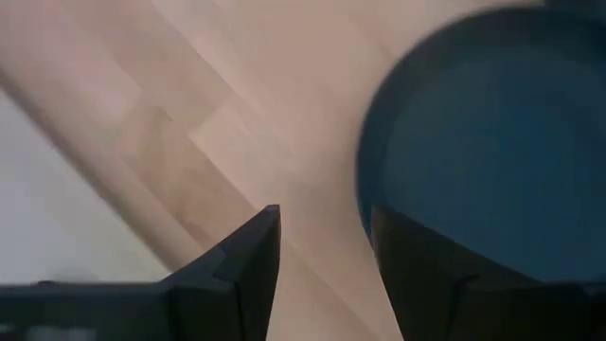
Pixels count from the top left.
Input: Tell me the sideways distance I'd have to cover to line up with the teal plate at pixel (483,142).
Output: 11.0 centimeters right
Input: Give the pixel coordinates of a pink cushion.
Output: No pink cushion in this image
